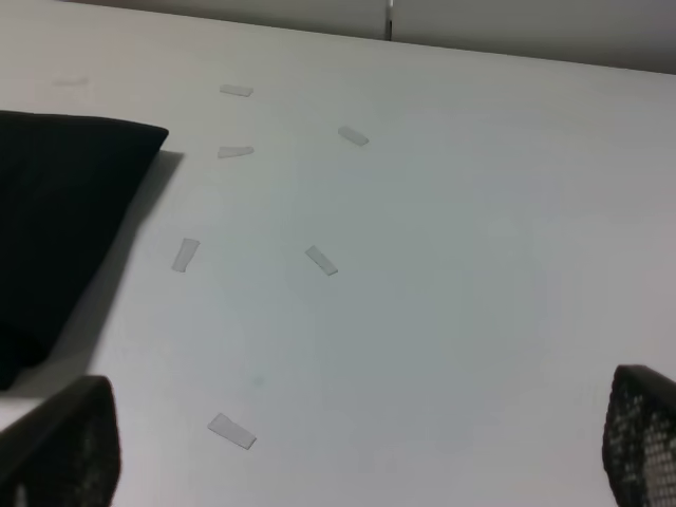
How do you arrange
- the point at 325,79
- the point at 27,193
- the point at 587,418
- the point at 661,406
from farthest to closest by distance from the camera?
the point at 325,79 → the point at 27,193 → the point at 587,418 → the point at 661,406

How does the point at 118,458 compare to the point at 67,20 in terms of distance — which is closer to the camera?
the point at 118,458

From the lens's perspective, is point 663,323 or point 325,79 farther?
point 325,79

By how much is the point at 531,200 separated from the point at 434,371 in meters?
0.175

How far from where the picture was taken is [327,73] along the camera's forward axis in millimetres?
617

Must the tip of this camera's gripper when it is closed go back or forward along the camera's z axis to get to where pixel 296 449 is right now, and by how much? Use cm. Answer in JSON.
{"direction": "forward", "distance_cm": 23.9}

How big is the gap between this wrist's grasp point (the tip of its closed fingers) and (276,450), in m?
0.254

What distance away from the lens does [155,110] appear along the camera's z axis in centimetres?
58.4

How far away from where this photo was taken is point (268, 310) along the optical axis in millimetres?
425

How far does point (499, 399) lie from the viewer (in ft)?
1.237

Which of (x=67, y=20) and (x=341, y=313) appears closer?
(x=341, y=313)

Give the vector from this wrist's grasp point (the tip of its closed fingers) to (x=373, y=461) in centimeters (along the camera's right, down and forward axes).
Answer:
(1.6, 8.2, 23.4)

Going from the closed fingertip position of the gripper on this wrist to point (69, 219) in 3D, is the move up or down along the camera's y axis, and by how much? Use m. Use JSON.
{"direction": "up", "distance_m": 0.056}

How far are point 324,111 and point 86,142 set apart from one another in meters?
0.208

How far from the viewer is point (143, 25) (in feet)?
2.266

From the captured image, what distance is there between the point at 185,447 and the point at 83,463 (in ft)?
0.886

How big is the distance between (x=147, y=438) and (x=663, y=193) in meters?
0.406

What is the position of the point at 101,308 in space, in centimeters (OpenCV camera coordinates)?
(-15.6, 3.4, 42.9)

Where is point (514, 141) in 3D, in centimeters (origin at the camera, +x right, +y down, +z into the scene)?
(15.0, -9.8, 53.7)

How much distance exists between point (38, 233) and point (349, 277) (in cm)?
20.5

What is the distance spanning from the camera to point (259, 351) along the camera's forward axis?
40.4 centimetres

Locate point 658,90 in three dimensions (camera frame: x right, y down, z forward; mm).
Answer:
(290, -150, 576)

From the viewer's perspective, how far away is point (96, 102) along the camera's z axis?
1.949 ft

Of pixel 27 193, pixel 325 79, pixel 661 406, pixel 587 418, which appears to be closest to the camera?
pixel 661 406

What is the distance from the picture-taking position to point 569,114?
1.831ft

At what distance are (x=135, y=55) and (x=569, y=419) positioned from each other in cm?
53.0

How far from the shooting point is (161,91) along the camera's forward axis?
605 mm
